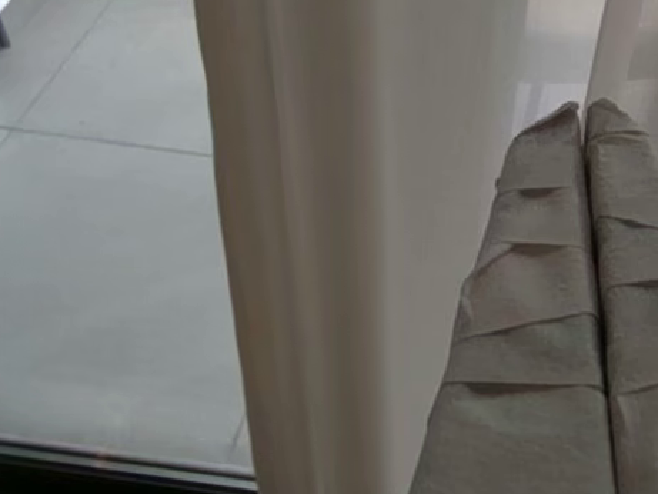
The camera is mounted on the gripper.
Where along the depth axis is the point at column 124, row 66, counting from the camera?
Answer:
185.5 centimeters
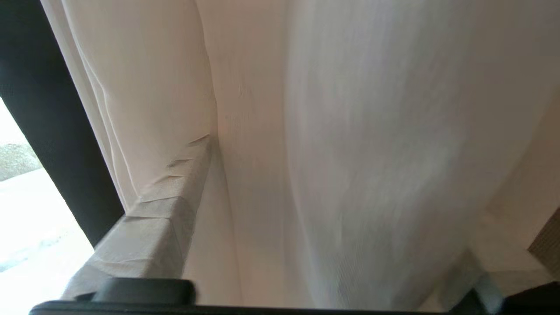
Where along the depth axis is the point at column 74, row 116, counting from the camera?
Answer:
27.5 centimeters
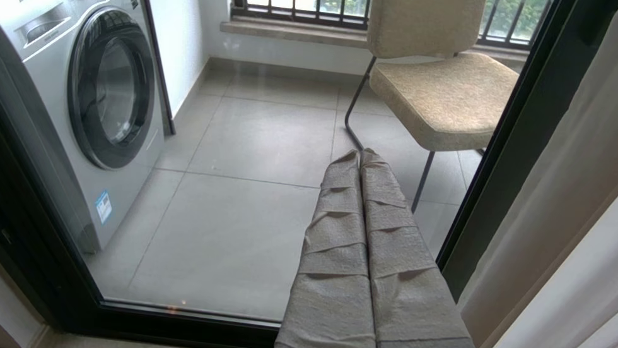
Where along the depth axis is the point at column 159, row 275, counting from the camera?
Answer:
131.1 centimeters
